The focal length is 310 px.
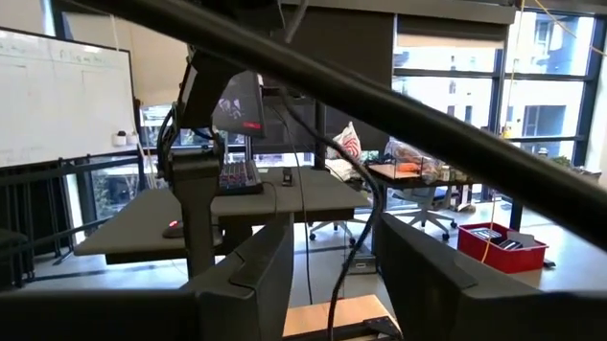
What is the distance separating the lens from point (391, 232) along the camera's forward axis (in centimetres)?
8.9

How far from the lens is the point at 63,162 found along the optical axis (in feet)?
7.799

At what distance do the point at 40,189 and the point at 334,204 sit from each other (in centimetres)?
256.2

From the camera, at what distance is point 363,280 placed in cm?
232.0

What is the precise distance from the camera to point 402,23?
3.403 meters

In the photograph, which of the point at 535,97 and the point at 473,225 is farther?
the point at 535,97

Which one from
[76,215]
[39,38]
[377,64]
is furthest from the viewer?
[377,64]

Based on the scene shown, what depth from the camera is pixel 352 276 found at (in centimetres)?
238.3

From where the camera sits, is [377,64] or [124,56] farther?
[377,64]

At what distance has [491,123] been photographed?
12.982ft

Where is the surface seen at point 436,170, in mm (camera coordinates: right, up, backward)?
(920, 3, -2118)

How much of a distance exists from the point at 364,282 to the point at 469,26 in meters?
3.176

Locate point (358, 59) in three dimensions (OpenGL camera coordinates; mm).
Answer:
(578, 1167, -3254)

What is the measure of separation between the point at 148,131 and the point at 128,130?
0.669ft

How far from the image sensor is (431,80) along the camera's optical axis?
367.7 centimetres

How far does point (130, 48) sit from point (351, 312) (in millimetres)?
3006

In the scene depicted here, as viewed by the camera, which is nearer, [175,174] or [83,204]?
[175,174]

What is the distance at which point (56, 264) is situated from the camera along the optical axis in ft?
8.328

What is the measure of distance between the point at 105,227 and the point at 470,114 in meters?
4.104

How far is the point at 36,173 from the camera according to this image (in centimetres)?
221.4

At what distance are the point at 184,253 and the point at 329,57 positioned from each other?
2.805m

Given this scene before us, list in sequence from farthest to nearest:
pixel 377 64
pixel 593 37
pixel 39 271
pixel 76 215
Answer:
pixel 593 37 → pixel 377 64 → pixel 76 215 → pixel 39 271

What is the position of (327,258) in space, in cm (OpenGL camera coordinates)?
(21.0, -76.2, -268.5)
